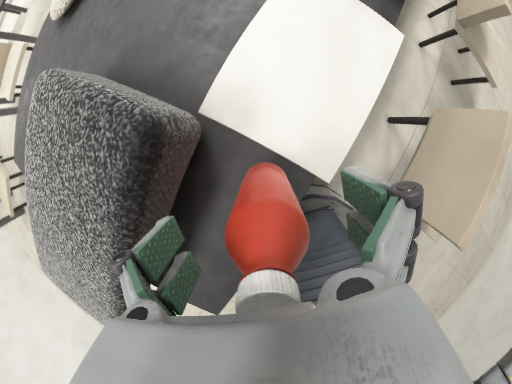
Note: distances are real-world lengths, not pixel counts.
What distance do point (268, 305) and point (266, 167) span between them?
19.5cm

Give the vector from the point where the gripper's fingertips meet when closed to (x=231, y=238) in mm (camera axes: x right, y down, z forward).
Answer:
(-22, 9, 10)

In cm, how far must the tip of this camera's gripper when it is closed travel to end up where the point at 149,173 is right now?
12.2

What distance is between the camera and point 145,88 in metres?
0.268

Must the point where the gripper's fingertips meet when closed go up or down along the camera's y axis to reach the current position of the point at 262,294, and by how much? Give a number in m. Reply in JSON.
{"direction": "down", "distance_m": 0.023}

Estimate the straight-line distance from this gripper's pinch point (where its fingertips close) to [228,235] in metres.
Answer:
0.031

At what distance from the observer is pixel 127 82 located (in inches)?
10.34

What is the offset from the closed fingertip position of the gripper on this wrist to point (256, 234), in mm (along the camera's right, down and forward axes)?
(-4, 3, -4)

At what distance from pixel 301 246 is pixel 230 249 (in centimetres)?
5.1

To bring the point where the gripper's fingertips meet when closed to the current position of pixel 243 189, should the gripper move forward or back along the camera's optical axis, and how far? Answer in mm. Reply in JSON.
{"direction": "forward", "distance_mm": 69}

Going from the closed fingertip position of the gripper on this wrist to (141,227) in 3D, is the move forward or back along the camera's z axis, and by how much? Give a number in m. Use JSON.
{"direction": "forward", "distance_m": 0.073}

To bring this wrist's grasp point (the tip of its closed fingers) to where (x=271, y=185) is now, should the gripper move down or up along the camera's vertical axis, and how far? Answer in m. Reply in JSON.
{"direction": "up", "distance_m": 0.030}

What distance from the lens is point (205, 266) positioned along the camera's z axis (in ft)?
1.225

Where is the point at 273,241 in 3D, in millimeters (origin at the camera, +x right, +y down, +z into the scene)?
(11, 31, 118)

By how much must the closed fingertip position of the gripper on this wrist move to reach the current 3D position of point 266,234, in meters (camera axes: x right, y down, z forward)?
(0.002, 0.003, -0.005)

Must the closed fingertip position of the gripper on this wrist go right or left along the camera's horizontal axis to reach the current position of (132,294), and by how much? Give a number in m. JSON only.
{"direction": "left", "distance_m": 0.048}

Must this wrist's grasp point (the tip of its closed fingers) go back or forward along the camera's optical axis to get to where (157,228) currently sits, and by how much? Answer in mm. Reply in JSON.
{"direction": "back", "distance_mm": 18}

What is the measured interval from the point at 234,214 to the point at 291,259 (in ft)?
0.180

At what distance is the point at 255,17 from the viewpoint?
22.4 centimetres

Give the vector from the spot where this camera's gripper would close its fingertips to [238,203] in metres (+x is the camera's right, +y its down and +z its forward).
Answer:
(-0.019, -0.015, 0.034)
